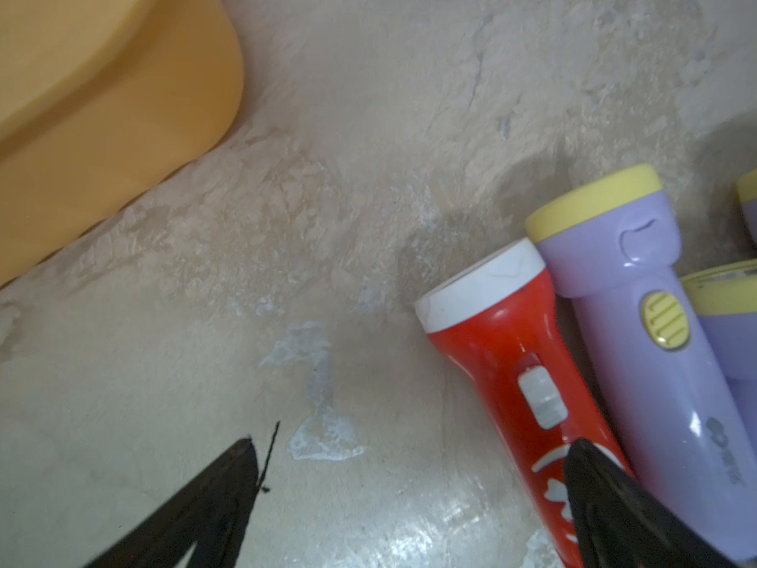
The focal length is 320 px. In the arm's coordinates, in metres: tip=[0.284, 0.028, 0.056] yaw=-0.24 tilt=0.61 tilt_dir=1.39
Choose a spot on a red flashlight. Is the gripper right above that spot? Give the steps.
Red flashlight: pixel (505, 354)
Going straight down, the gripper lands at: (419, 422)
Gap right in the image ≈ 0.029 m
Gap up in the image ≈ 0.029 m
Image right, in the arm's axes = (cos(yaw), sin(yaw)) = (cos(-0.24), sin(-0.24)) = (0.971, -0.238)
Image up, in the arm's axes = (-sin(yaw), cos(yaw)) = (0.238, 0.971)
Move = gap right × image right + gap up × image up = 0.029 × (0.971, -0.238) + 0.029 × (0.238, 0.971) = (0.035, 0.021) m
Target = tip + move = (0.284, 0.028) + (0.035, 0.021) = (0.319, 0.049) m
Length of the move = √(0.035² + 0.021²) = 0.041 m
Lined up (within 0.02 m)? 0.041 ≥ 0.02, so no
